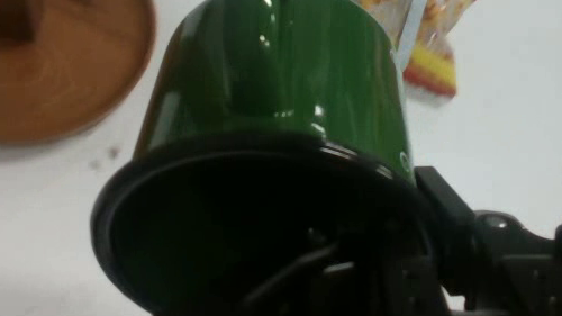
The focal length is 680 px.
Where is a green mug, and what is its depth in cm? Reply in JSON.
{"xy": [273, 147], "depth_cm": 12.7}
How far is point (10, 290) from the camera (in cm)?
33.6
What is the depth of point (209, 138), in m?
0.127
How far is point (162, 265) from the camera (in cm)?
17.7
